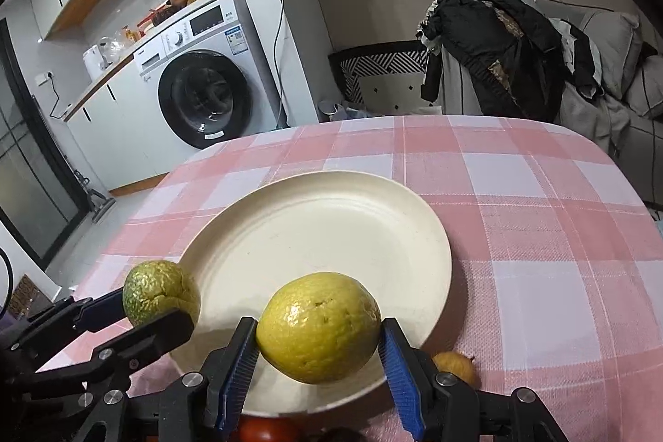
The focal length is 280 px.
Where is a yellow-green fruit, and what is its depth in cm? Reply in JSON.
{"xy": [319, 327], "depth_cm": 9.6}
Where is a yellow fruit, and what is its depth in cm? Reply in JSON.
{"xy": [454, 363], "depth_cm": 11.1}
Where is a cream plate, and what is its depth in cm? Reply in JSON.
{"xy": [360, 226], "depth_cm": 21.1}
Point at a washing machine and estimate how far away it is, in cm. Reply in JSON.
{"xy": [199, 94], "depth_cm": 109.6}
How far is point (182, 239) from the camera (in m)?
0.282
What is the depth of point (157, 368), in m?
0.177
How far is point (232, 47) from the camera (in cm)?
79.1
